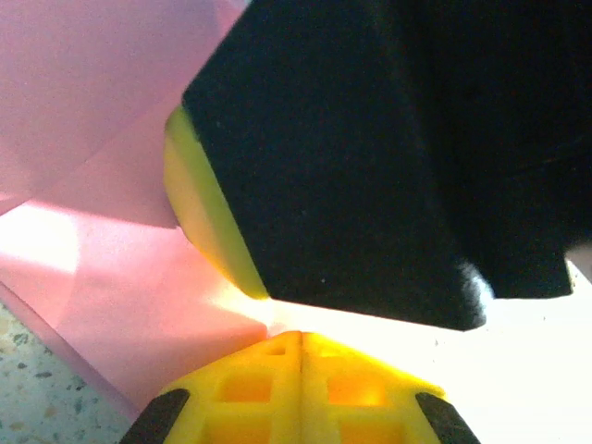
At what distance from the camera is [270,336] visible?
0.311 feet

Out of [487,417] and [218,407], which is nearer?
[218,407]

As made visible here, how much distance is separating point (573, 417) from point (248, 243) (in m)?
0.14

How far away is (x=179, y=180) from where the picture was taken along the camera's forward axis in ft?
0.22

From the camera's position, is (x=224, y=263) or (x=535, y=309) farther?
(x=535, y=309)

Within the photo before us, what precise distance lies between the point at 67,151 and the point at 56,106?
0.039 feet

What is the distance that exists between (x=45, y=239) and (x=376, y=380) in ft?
0.26

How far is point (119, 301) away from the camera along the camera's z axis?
84mm

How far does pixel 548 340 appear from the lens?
0.13 m

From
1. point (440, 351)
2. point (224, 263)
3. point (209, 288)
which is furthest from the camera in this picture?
point (440, 351)

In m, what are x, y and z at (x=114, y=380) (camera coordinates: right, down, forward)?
(-0.041, 0.036, 0.080)

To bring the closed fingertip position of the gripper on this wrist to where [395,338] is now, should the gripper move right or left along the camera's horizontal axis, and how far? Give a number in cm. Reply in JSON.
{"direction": "right", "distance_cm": 2.8}

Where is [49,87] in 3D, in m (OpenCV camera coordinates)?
(-0.061, -0.033, 0.088)

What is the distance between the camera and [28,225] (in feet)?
0.26

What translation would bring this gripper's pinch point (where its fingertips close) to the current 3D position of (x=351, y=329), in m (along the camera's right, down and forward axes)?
(0.015, -0.003, 0.010)

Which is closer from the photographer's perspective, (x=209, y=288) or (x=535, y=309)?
(x=209, y=288)

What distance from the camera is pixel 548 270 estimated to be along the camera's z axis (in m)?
0.05

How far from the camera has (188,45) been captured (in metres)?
0.10

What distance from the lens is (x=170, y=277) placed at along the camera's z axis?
0.09 metres

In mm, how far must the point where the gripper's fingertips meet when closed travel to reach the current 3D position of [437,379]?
47

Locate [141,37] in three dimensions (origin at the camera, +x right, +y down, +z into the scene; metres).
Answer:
(-0.043, -0.051, 0.099)

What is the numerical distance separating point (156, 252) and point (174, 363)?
2.7cm

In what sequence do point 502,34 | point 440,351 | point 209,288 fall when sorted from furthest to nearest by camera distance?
point 440,351 > point 209,288 > point 502,34

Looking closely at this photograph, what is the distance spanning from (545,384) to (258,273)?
0.399 feet

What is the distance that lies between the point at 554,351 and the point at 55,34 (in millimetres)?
185

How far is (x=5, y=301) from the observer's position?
0.251 ft

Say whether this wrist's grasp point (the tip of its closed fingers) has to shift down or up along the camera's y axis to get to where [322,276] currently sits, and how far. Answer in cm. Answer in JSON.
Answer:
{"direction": "up", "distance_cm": 2.6}
